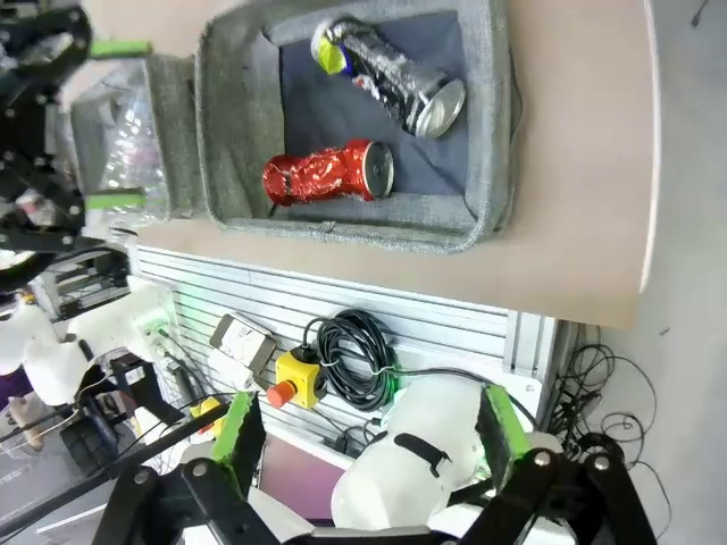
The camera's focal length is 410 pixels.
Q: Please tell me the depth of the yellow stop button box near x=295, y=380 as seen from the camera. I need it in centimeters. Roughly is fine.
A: 68
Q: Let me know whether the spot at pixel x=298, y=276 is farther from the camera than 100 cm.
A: no
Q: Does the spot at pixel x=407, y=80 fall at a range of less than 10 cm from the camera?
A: no
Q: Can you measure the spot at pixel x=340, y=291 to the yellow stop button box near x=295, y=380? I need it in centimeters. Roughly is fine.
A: 18
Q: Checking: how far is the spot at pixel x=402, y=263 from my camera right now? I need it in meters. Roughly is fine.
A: 0.40
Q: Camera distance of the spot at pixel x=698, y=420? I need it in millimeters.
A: 889
